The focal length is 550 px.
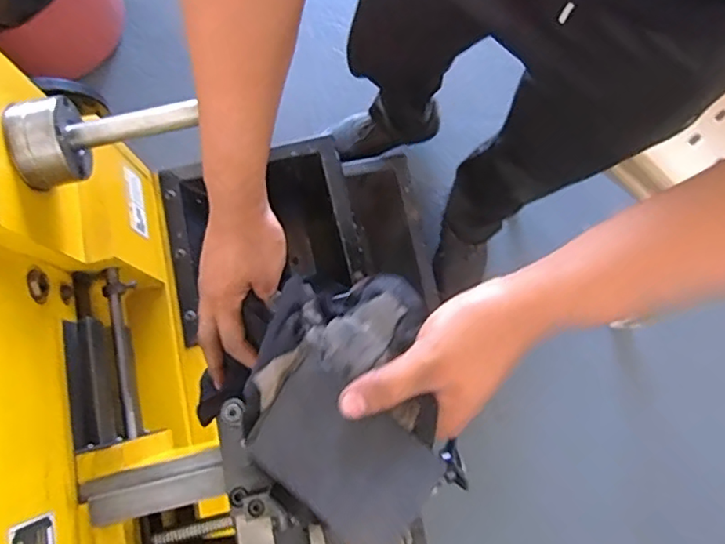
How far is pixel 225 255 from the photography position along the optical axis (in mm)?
468

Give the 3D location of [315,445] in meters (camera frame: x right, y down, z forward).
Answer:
(-0.030, 0.107, 0.355)

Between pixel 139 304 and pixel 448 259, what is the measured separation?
0.648 m

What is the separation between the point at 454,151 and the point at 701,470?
52.20 inches

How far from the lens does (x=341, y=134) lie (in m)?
1.239

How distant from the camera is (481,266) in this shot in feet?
3.997

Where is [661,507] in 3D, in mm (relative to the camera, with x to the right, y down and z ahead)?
(903, 706, 1776)

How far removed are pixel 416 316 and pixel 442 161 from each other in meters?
0.980

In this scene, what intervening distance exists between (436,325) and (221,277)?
0.211 metres

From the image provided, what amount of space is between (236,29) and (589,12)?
35.5cm

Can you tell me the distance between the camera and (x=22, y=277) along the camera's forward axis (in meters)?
0.562

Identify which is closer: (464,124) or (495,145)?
(495,145)

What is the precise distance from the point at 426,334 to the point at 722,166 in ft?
0.666

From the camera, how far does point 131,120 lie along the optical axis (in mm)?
554

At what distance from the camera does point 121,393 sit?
660 mm

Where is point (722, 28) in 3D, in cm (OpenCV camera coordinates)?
(31.3, -21.3, 48.0)

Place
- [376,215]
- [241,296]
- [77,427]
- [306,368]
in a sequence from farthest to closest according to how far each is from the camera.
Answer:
[376,215] → [77,427] → [241,296] → [306,368]

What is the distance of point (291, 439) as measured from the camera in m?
0.352

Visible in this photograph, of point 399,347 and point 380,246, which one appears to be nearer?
point 399,347

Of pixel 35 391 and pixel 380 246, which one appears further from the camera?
pixel 380 246

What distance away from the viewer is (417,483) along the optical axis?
32.8cm

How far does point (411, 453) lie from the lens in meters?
0.338

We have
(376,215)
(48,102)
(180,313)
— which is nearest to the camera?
(48,102)
